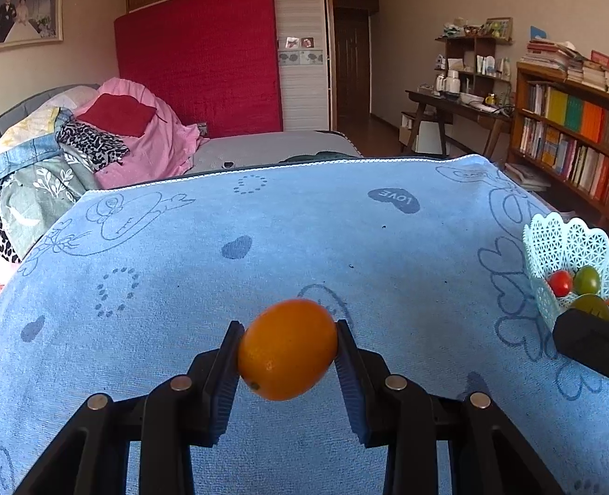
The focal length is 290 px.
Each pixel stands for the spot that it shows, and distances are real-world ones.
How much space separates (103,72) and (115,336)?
128.14 inches

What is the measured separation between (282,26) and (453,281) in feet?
11.063

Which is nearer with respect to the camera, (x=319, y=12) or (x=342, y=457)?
(x=342, y=457)

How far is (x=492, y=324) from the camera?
0.197 m

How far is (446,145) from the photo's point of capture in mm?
2537

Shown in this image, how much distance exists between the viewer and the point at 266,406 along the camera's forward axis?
155 mm

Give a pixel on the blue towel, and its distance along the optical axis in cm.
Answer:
[244,236], 30.1 cm

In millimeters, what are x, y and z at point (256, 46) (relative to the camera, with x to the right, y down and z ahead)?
(-449, -2011, 2345)

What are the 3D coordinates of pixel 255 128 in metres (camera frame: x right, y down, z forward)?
(-0.493, -1.239, 2.793)

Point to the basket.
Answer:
(572, 245)

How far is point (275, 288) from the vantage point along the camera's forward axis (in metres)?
0.241

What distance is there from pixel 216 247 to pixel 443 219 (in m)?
0.266

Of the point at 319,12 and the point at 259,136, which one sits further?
the point at 319,12

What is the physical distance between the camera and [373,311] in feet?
0.719

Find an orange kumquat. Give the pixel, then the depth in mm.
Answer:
[287, 349], 96 mm

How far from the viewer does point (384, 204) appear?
0.358 meters

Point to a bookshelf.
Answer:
[594, 143]

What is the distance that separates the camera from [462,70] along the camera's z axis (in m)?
1.813

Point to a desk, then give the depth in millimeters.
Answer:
(454, 110), 1609 millimeters

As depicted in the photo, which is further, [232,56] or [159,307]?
[232,56]

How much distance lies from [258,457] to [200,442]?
0.304 feet

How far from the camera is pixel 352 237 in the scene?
299mm
